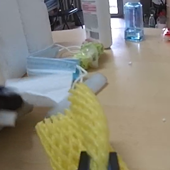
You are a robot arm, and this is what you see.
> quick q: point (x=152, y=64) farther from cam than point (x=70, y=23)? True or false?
false
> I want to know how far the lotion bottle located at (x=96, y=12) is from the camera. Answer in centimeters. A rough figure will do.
It's 34 centimeters away.
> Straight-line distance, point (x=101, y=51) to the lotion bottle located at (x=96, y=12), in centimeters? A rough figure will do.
Looks like 8 centimeters.
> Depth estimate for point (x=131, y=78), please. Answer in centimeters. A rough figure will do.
About 28 centimeters from the camera.
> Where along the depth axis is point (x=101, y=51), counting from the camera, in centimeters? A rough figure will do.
I'd say 34 centimeters.
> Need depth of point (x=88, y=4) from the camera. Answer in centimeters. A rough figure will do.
It's about 35 centimeters away.
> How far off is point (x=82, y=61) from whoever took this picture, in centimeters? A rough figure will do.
Approximately 30 centimeters.
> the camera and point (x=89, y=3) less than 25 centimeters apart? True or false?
false
